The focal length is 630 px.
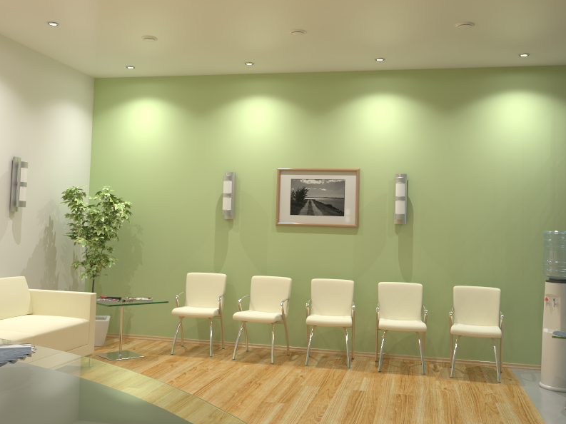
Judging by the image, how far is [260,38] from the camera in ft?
20.7

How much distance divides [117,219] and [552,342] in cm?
509

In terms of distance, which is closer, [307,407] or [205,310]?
[307,407]

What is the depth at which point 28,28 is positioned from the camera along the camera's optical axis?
6.19m

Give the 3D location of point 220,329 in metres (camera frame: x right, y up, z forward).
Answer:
(-0.77, -1.43, 7.78)

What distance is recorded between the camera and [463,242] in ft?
23.6

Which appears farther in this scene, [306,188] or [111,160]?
[111,160]

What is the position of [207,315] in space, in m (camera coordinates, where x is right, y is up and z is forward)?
(-0.84, -1.14, 7.06)

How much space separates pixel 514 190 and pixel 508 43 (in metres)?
1.68

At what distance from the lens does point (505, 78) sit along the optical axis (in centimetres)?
715

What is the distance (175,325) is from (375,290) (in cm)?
252

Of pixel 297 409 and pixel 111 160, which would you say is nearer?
pixel 297 409

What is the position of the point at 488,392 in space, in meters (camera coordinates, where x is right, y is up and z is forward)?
(1.90, -1.66, 5.94)

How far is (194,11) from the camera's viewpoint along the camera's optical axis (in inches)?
219

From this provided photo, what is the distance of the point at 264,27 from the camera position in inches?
234

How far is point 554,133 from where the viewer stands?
702 cm

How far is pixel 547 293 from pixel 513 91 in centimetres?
233

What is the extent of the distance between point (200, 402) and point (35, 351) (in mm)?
599

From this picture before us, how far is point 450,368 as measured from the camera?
6.90 metres

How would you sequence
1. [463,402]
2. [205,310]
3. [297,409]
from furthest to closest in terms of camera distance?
[205,310], [463,402], [297,409]

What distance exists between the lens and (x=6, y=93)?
6522 millimetres

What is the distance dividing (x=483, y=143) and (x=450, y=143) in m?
0.36

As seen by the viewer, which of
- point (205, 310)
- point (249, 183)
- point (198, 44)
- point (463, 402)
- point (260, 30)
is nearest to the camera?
point (463, 402)
